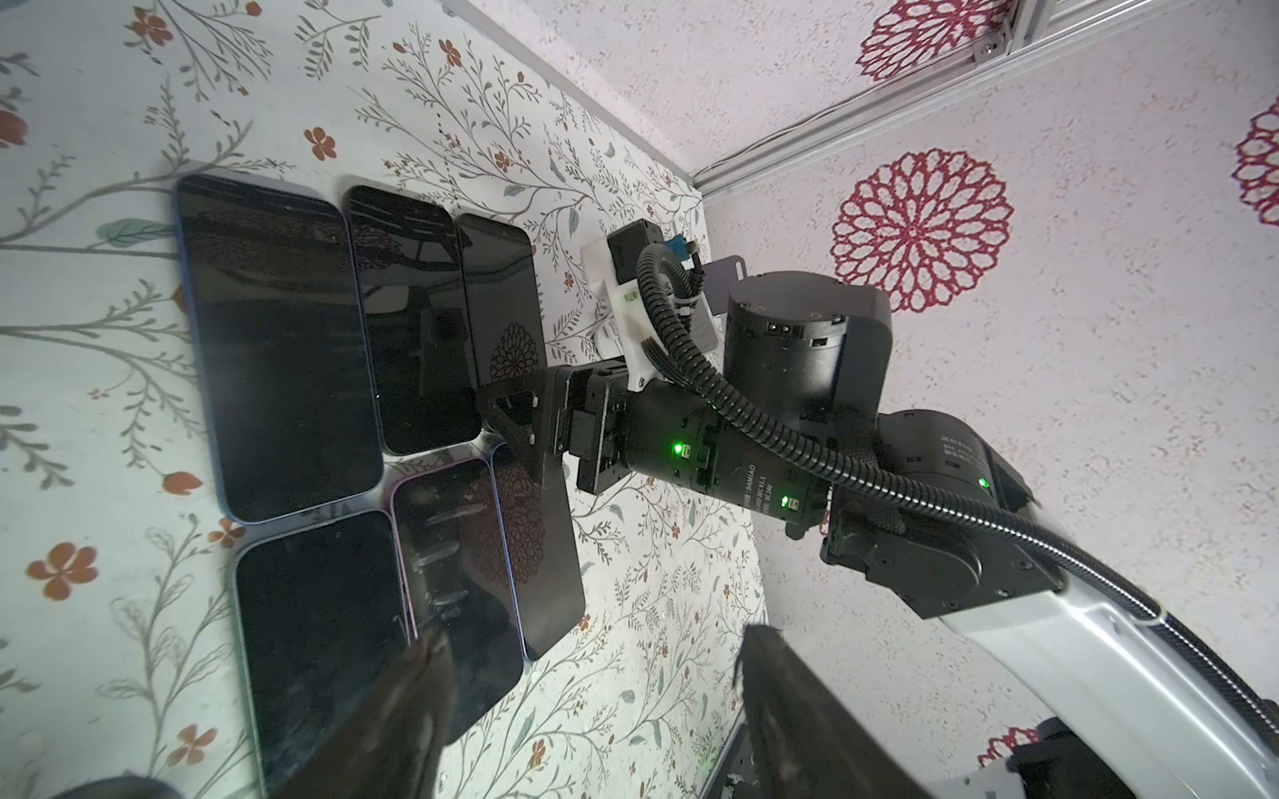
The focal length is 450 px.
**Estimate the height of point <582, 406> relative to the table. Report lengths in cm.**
9.3

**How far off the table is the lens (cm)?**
25.2

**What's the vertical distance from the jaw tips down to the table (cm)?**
18.9

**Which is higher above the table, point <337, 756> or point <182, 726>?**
point <337, 756>

